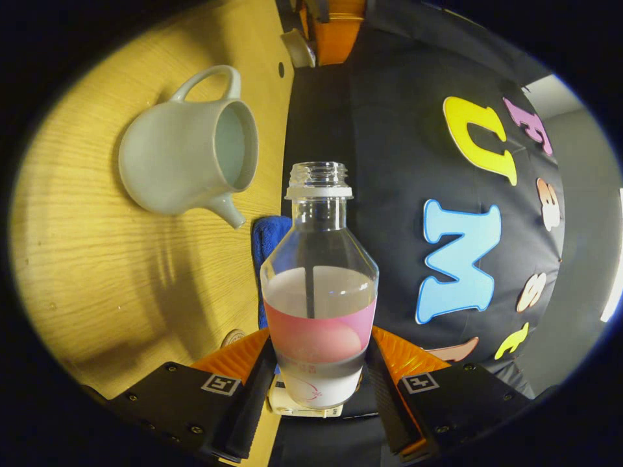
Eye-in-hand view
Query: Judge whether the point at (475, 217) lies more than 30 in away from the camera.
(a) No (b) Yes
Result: (a)
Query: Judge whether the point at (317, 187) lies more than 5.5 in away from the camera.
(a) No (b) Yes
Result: (a)
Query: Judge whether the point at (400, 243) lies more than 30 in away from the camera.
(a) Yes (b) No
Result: (b)
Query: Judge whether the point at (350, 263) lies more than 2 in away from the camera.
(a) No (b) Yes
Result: (b)
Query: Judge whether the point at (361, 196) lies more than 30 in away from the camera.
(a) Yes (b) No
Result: (b)
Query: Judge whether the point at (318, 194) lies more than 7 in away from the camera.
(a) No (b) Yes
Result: (a)
